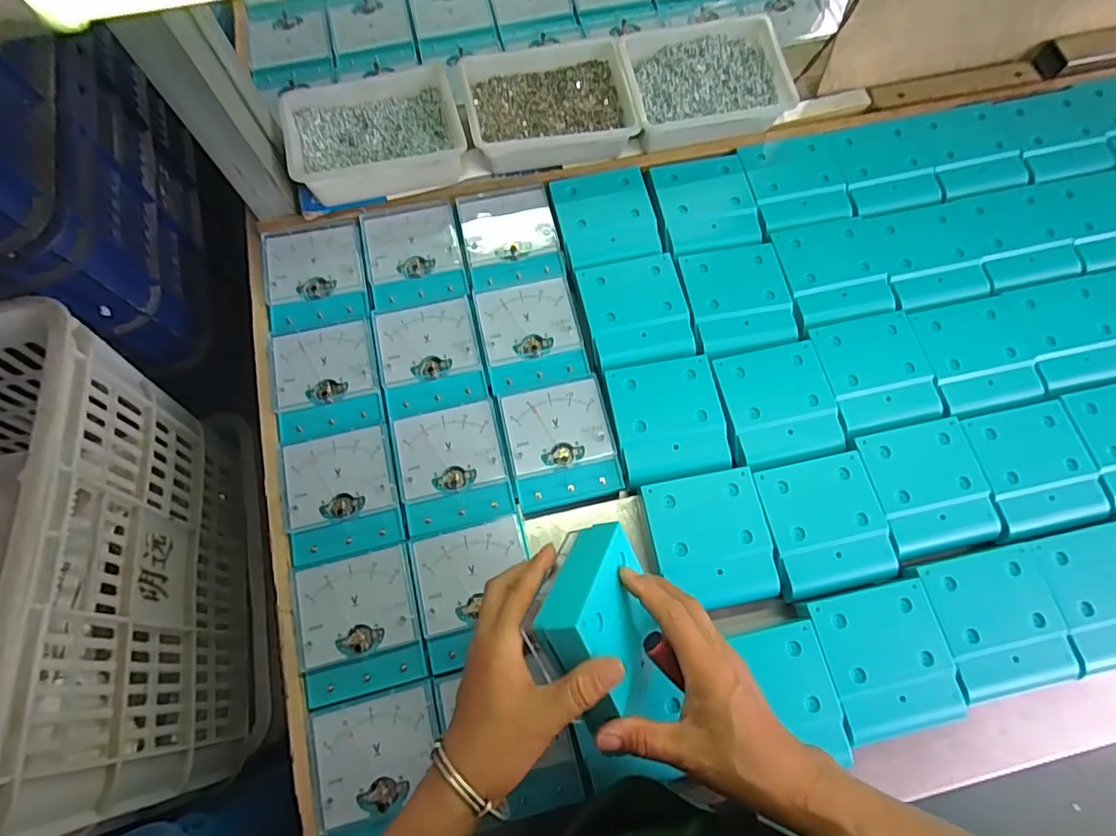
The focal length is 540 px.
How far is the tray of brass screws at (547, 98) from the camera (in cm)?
59.1
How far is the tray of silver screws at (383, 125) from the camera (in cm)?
58.5
